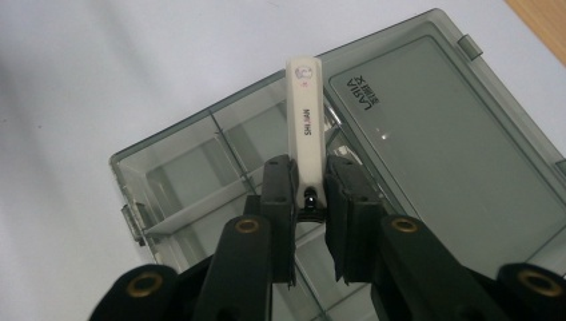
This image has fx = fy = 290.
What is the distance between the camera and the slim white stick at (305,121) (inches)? 3.8 in
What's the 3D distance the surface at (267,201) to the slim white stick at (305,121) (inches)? 1.3 in
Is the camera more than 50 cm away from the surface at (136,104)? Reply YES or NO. NO
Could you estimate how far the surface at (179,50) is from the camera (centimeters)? 23.0 cm
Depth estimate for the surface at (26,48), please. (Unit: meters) 0.224 m
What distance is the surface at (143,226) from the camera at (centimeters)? 16.1 cm
